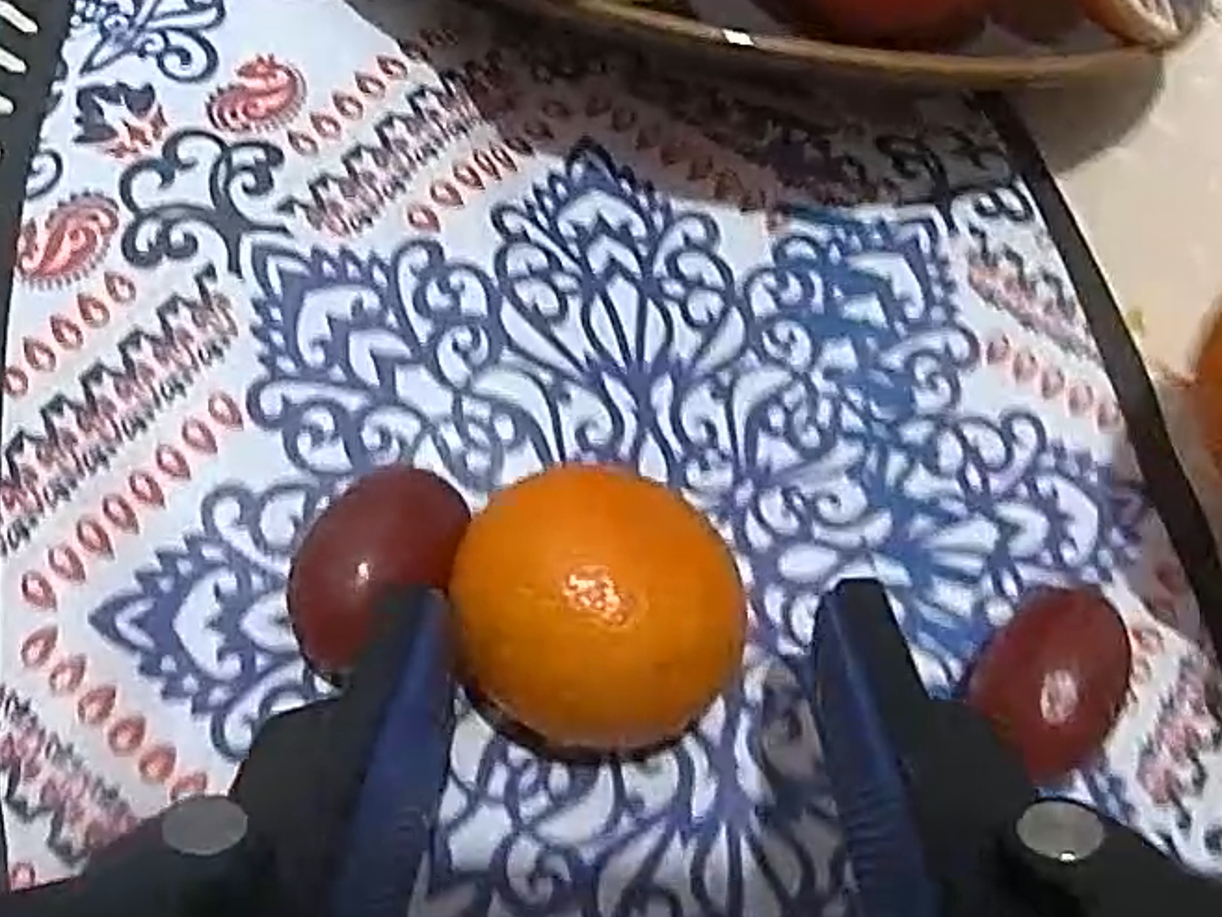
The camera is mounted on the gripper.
Is it true or false that the dark cherry tomato at (393, 529) lies on the side of the small orange at (599, 603) opposite the right? -> True
A tool is carried from the small orange at (599, 603) straight over to the dark cherry tomato at (393, 529). Does it head right or left in the picture? -> Left
